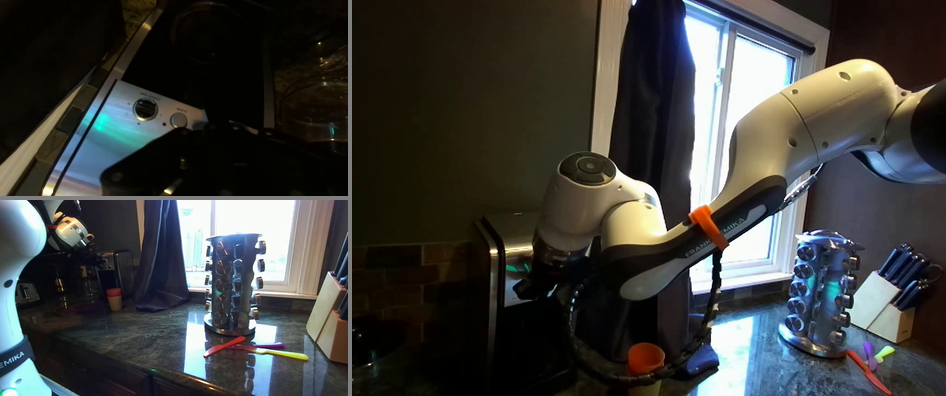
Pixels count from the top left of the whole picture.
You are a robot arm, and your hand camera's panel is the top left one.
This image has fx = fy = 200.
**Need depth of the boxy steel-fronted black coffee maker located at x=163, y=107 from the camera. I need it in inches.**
6.5 in

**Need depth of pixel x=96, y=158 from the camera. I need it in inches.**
5.7 in

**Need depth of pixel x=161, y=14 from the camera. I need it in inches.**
11.9 in

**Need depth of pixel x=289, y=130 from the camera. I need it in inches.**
18.1 in

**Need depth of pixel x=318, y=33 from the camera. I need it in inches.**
12.9 in

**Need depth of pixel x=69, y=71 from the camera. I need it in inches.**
13.3 in

